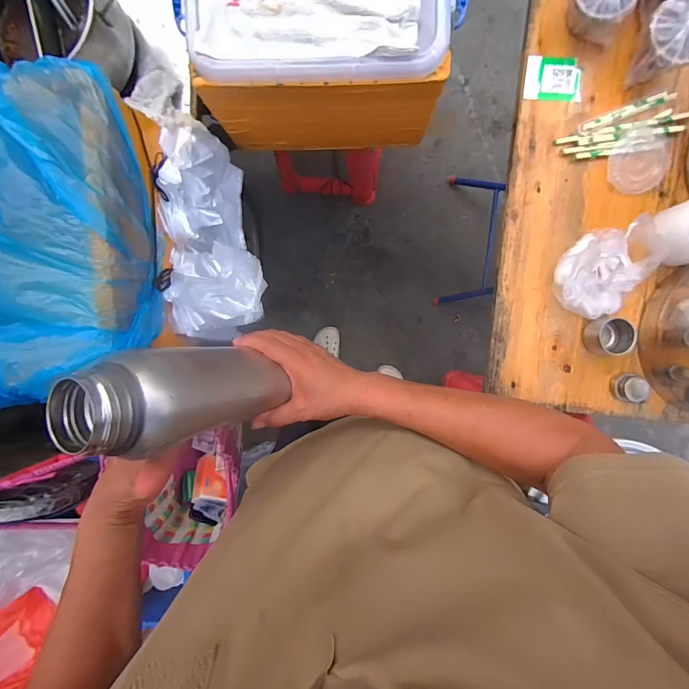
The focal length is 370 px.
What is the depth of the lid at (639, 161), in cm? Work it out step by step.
Opposite edges: (638, 129), (638, 195)
True span ≈ 12.9 cm
Span in pixels = 195 - 129 = 66 px
Depth = focal length · true span / span in pixels = 370 · 12.9 / 66 = 72.3 cm
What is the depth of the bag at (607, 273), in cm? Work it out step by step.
Opposite edges: (553, 289), (661, 256)
True span ≈ 21.1 cm
Span in pixels = √((661 - 553)² + (289 - 256)²) = 113 px
Depth = focal length · true span / span in pixels = 370 · 21.1 / 113 = 69.1 cm
